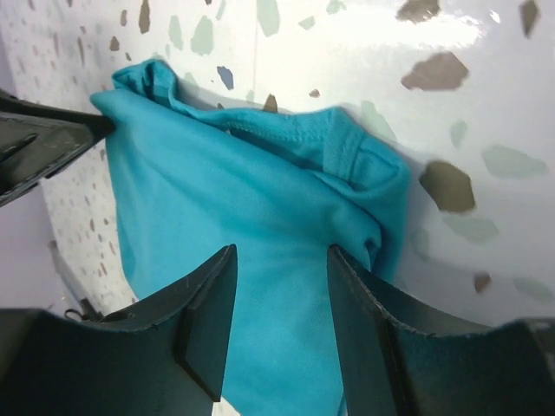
Q: Report the depth value at the teal fabric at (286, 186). Roughly is fine.
A: 0.15 metres.
